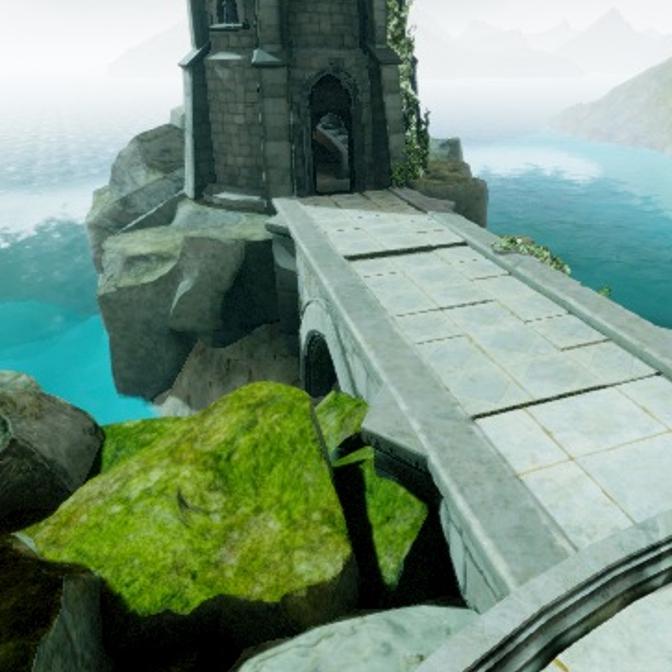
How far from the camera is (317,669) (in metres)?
5.19

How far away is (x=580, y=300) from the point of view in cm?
915

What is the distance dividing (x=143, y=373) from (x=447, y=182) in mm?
10200

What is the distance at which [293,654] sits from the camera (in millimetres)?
5423

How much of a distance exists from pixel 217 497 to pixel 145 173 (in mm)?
17617

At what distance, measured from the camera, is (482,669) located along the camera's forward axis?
417 centimetres

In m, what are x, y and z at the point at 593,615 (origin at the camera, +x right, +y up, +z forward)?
(1.89, -2.00, 4.47)

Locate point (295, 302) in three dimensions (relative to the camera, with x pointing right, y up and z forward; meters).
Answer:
(-0.97, 0.95, 15.67)

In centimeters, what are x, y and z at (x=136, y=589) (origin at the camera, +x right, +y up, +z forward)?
(-155, -198, 554)

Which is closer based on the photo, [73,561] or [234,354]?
[73,561]

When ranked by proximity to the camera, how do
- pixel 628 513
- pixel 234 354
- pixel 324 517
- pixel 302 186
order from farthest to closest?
pixel 302 186
pixel 234 354
pixel 324 517
pixel 628 513

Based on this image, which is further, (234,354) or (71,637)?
(234,354)

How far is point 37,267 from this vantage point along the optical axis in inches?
2407

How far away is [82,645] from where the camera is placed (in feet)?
16.9

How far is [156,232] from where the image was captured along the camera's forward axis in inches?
760

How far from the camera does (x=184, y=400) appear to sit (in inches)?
662

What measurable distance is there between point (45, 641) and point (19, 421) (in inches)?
140

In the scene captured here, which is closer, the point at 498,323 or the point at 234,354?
the point at 498,323

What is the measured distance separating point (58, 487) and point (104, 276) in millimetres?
11105

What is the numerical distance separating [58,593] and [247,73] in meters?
15.0

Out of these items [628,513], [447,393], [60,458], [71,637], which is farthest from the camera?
[60,458]

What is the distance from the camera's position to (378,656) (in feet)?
17.1

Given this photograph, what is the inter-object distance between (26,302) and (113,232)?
1614 centimetres
